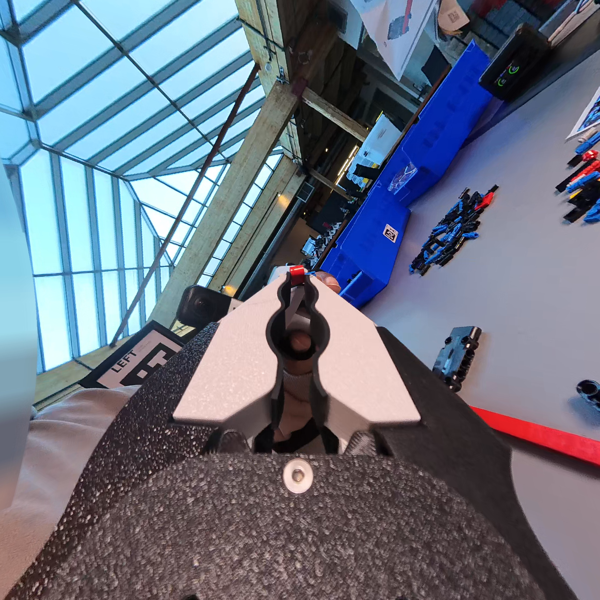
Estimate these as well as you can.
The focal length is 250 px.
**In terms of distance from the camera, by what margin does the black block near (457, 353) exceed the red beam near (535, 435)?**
0.07 m.

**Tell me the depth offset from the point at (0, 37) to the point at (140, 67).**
1.08 m.

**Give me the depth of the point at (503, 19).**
3.41 m.

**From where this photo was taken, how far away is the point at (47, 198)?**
4.14 m.

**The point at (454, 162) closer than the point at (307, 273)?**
No.

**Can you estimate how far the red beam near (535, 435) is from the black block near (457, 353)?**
0.07 m.

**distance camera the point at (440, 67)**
2.94 m.

